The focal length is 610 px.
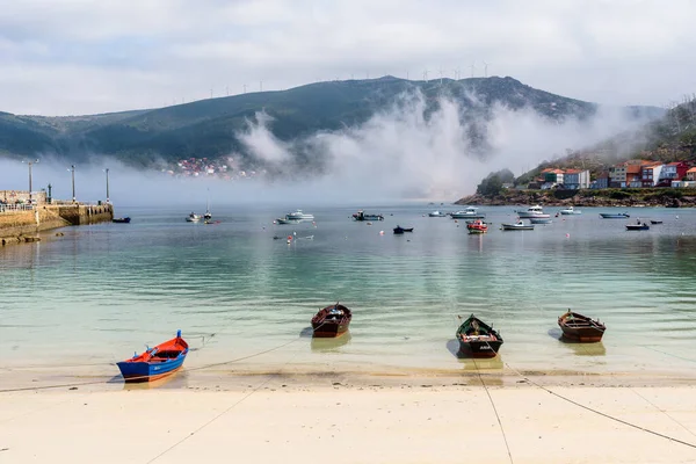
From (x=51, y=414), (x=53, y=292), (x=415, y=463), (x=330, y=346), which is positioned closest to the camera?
(x=415, y=463)

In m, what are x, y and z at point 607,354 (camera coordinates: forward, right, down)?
(30.58, 13.01, 6.14)

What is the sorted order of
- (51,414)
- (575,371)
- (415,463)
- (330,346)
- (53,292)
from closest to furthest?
(415,463) → (51,414) → (575,371) → (330,346) → (53,292)

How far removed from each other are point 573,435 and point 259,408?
36.2 feet

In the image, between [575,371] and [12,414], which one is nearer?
[12,414]

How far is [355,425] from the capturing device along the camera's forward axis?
821 inches

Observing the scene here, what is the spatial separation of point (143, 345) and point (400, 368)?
48.5 ft

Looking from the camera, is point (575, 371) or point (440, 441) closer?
point (440, 441)

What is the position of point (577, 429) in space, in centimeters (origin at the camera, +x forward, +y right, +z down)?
(2023, 761, 657)

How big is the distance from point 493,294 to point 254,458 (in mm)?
35259

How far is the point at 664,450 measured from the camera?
18.4m

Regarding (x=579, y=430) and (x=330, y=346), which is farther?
(x=330, y=346)

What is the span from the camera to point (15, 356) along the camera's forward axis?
103 feet

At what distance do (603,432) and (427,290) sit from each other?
31633 mm

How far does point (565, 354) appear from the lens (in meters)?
30.6

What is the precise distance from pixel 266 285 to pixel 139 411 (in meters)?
32.7

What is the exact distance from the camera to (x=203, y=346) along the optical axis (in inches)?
1304

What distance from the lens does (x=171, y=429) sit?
2075 cm

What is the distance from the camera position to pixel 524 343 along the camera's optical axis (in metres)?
32.8

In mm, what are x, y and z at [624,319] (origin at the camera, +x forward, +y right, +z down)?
(38875, 17656, 5589)

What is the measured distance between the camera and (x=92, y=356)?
3120 centimetres

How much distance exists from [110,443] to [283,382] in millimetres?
8385

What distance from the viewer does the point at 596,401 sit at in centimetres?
2292
